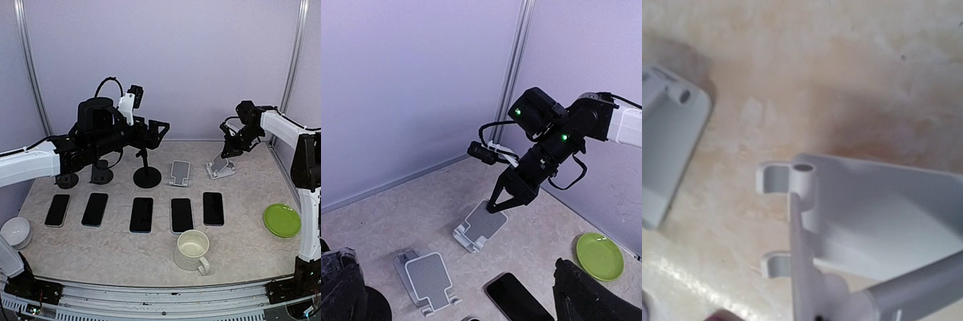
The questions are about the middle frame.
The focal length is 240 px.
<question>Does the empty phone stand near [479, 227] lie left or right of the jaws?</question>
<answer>right</answer>
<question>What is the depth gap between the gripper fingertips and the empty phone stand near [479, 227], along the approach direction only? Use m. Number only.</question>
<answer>0.282</answer>
